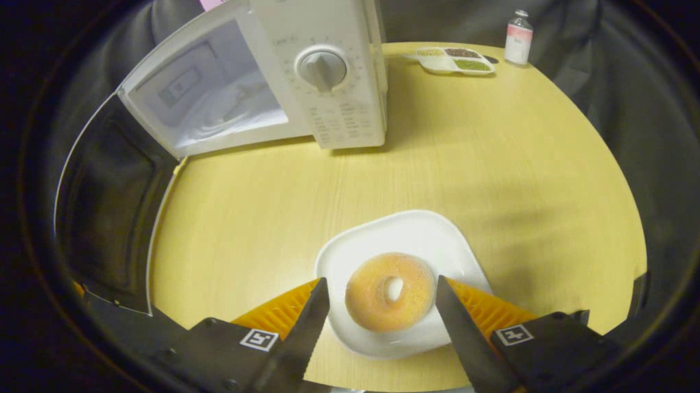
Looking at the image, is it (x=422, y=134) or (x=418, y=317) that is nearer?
(x=418, y=317)

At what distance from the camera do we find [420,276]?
0.159 m

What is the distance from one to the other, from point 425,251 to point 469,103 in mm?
265

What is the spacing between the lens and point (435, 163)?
23.4cm

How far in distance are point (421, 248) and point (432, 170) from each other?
10.2cm

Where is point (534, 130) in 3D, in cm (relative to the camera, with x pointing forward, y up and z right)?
(21.8, 10.8, 26.1)

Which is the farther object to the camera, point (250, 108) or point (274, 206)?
point (250, 108)

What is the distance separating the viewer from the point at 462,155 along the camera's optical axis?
0.230 meters

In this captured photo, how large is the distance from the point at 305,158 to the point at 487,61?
0.442m

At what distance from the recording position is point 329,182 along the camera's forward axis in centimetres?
25.9

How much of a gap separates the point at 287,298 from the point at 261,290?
0.119 m

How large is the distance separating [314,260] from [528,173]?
268 mm

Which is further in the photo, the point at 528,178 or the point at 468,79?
the point at 468,79

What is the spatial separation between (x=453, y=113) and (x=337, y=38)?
0.701 ft

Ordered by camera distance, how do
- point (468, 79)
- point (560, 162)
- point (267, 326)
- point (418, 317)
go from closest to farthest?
point (267, 326) → point (418, 317) → point (560, 162) → point (468, 79)

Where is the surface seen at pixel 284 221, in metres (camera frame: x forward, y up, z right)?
(0.248, -0.033, -0.077)

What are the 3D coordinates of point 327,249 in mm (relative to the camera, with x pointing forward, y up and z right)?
(211, -60, -24)

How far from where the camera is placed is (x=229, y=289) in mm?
218

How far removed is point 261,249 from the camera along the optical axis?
23.6 centimetres

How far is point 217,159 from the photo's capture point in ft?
1.156

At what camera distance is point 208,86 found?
0.401m

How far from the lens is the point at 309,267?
21.1 cm

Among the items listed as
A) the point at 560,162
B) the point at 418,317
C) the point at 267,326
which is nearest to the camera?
the point at 267,326
